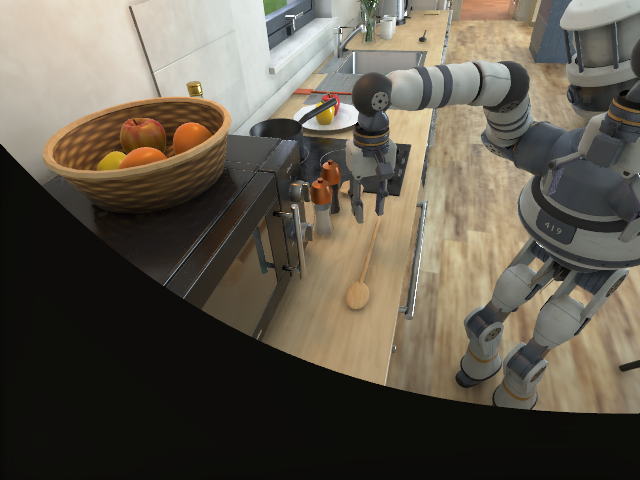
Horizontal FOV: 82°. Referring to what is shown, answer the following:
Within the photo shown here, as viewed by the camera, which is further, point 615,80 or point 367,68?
point 367,68

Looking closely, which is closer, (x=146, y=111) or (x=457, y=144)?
(x=146, y=111)

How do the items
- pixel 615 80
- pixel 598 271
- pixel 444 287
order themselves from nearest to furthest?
pixel 615 80 < pixel 598 271 < pixel 444 287

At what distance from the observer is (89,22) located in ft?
2.15

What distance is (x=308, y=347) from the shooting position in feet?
2.07

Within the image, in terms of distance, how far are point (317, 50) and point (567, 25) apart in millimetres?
1436

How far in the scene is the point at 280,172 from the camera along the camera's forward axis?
598 millimetres

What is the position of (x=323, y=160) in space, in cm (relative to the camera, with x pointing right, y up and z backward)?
(1.1, 24.0, -111.2)

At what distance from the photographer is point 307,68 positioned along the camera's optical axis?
1715 mm

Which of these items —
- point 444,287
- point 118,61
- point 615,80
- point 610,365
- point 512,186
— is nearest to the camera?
point 615,80

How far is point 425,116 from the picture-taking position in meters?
1.33

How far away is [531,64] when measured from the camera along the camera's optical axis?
4.50 m

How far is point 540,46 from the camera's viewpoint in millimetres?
4415

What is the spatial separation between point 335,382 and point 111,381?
2.1cm

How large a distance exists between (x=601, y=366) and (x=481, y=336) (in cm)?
74.2

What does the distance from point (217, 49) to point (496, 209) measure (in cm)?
197.8

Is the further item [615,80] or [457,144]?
[457,144]

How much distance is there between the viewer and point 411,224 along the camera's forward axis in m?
0.87

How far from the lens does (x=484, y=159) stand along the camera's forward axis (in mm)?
2846

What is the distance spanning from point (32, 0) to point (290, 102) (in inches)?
39.98

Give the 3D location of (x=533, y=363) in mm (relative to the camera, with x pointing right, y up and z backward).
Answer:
(632, -365, -1091)

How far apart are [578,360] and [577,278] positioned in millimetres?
760

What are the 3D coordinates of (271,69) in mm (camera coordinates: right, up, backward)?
(-178, 627, -1355)
